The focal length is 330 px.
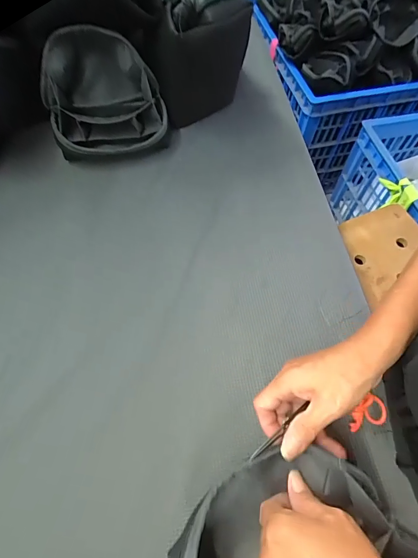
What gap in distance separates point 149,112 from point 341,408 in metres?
0.469

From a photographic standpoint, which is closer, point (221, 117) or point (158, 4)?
point (158, 4)

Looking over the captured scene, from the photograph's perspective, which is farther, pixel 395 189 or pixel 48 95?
pixel 395 189

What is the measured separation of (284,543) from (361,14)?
4.256 ft

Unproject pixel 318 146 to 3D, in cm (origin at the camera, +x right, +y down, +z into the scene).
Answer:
(41.9, -50.6, 125.2)

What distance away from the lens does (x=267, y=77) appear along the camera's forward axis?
2.272 ft

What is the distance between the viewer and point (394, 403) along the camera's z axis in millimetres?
312

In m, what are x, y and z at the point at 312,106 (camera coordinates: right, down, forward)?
(0.347, -0.579, 1.103)

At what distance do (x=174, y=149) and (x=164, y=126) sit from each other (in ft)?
0.154

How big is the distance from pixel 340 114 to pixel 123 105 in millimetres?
911

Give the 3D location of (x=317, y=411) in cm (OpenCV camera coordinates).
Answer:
(8.4, 10.4, 25.6)

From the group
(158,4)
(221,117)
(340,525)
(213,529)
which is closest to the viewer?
(340,525)

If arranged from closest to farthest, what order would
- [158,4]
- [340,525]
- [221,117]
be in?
[340,525]
[158,4]
[221,117]

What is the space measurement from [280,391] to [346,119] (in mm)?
1186

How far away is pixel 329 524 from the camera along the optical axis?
7.76 inches

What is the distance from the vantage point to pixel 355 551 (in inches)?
7.09

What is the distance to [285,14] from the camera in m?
1.224

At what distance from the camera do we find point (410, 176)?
121.6 centimetres

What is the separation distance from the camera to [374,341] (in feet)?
0.875

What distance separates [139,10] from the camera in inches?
17.39

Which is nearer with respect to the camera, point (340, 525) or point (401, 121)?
point (340, 525)

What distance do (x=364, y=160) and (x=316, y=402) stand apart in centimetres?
105.9

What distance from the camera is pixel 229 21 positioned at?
0.442m
